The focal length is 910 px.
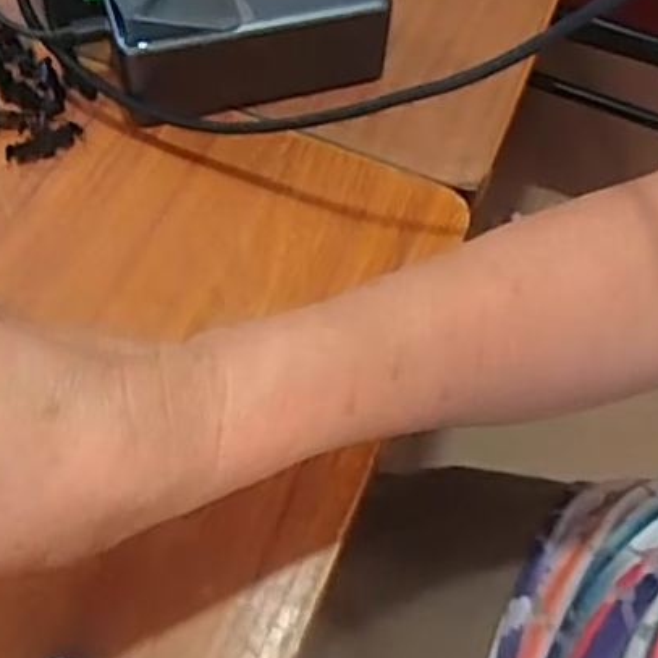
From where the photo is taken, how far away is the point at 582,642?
385 millimetres

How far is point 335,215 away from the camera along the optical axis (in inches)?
16.04

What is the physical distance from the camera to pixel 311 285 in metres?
0.39

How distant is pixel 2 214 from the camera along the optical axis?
40.1cm

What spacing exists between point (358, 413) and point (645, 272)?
110 millimetres

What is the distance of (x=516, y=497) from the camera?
1.487ft

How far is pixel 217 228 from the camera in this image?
404 millimetres

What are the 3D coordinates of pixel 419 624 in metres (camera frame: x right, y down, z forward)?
(0.041, 0.127, 0.425)

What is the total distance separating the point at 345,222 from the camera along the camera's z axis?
407 millimetres

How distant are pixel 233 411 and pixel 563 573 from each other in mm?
227

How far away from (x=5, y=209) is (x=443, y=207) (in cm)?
19.6

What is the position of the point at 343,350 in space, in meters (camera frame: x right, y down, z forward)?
(0.005, 0.005, 0.272)

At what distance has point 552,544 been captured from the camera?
1.420 ft

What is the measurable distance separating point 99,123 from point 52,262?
8.0 cm

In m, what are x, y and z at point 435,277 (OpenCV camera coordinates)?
(0.035, -0.018, 0.300)

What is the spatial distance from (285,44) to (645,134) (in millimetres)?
677

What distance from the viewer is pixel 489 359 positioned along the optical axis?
0.29 meters
